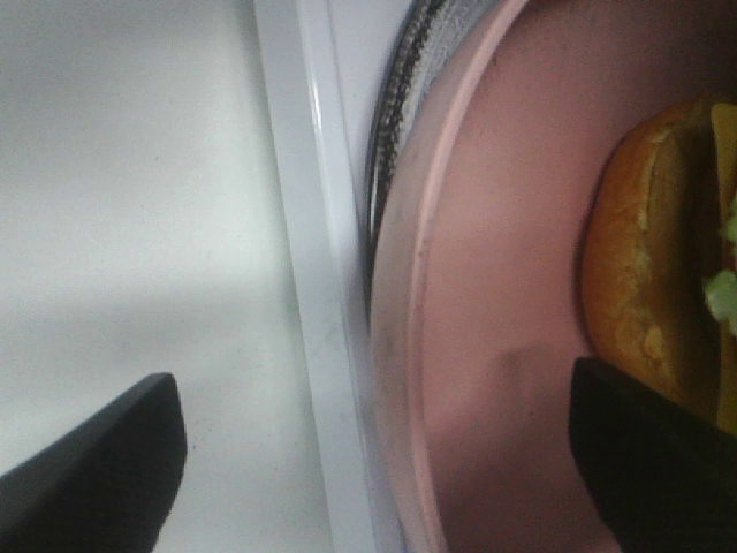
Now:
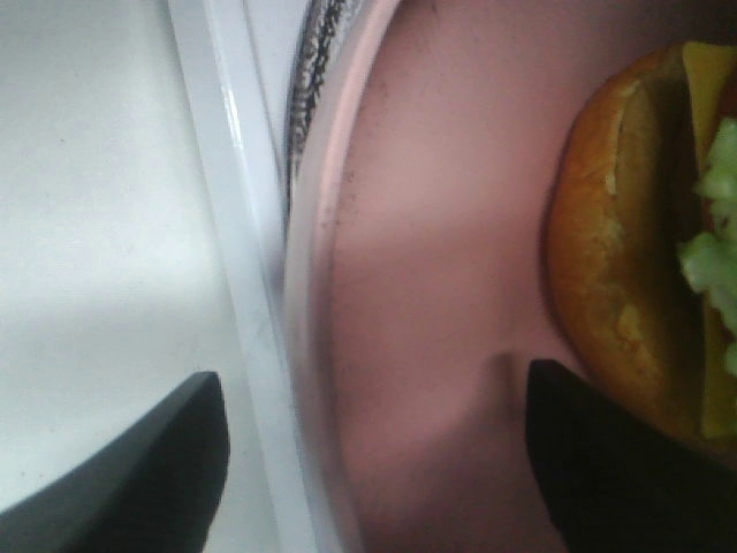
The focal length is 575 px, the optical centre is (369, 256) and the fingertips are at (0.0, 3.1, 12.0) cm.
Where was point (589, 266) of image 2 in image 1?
[620, 292]
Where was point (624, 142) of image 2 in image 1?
[655, 184]
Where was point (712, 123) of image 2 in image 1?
[734, 176]
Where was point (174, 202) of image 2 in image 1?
[248, 217]
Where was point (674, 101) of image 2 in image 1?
[699, 148]
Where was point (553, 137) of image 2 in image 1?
[589, 172]
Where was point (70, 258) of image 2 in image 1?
[159, 264]
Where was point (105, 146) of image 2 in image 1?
[192, 165]
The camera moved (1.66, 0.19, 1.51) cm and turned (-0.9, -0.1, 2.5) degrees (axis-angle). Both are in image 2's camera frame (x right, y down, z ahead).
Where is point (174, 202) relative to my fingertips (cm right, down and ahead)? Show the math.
In image 1: (248, 217)
Lens distortion: small
Without the rotation = (248, 217) rotated by (0.9, 0.1, -2.5) degrees = (247, 213)
Shift in x = 247 - 174 = 73 px
Pixels from centre = 247 - 369 = -122 px
Depth = (focal length * move right - pixels from centre * move ahead) / shift = (575 * 1.66 - (-122) * 1.51) / 73 = (954.5 - (-184.22)) / 73 = 1138.72 / 73 = 15.6 cm
Right of the camera = (x - centre x) * depth / focal length = (174 - 369) * 15.6 / 575 = -5.3 cm
Down from the camera = (y - centre y) * depth / focal length = (202 - 256) * 15.6 / 575 = -1.5 cm
Offset = (right, down, depth) - fingertips = (-5.3, -1.5, 15.6) - (0.0, 3.1, 12.0) = (-5.3, -4.6, 3.6) cm
If I closed now, would that point be between the fingertips? no
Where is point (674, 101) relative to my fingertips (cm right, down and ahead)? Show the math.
In image 1: (699, 148)
Lens distortion: small
Without the rotation = (699, 148) rotated by (0.9, 0.1, -2.5) degrees = (696, 124)
Shift in y = 124 - 101 = 23 px
Pixels from centre = 124 - 256 = -132 px
Depth = (focal length * move down - pixels from centre * move ahead) / shift = (575 * 0.19 - (-132) * 1.51) / 23 = (109.25 - (-199.32)) / 23 = 308.57 / 23 = 13.4 cm
Right of the camera: about 7.0 cm
Down from the camera: about -3.5 cm
Offset = (right, down, depth) - fingertips = (7.0, -3.5, 13.4) - (0.0, 3.1, 12.0) = (7.0, -6.6, 1.4) cm
If I closed now, would that point be between the fingertips? no
